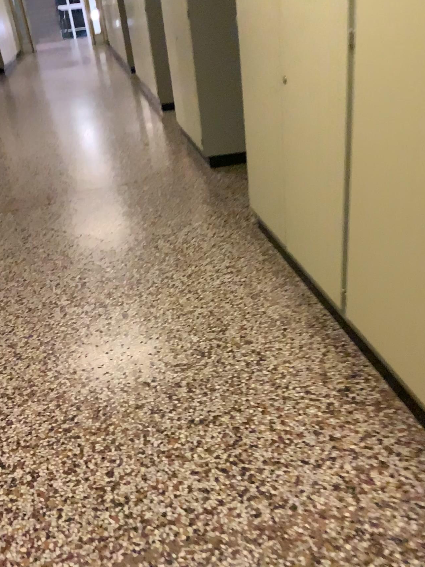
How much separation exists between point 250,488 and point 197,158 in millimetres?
3470

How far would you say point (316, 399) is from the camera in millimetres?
1915

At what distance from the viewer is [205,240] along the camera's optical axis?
3225 mm

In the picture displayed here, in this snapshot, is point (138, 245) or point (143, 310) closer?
point (143, 310)

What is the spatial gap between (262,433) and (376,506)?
1.43 ft

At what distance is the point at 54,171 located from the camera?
4.76m

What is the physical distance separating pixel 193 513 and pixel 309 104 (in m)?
1.52

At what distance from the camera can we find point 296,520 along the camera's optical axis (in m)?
1.50

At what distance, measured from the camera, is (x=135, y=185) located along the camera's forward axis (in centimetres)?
423

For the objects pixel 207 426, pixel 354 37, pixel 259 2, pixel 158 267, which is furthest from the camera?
pixel 158 267

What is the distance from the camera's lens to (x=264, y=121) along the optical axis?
2595 millimetres

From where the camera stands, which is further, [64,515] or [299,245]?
[299,245]

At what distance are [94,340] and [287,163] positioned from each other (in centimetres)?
119

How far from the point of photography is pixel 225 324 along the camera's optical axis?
2400 millimetres

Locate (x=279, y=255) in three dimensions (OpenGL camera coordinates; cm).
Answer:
(37, 15, -290)

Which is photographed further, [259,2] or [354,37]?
[259,2]

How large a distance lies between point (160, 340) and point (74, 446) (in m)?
0.65

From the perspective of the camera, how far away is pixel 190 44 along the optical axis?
4024mm

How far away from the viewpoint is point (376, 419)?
70.9 inches

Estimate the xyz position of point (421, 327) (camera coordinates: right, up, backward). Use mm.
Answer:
(612, -129, -1537)

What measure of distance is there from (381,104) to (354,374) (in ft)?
3.29

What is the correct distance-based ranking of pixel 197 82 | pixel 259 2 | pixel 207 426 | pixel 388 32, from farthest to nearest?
pixel 197 82, pixel 259 2, pixel 207 426, pixel 388 32

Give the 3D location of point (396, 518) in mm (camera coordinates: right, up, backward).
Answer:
(514, -657, -1470)
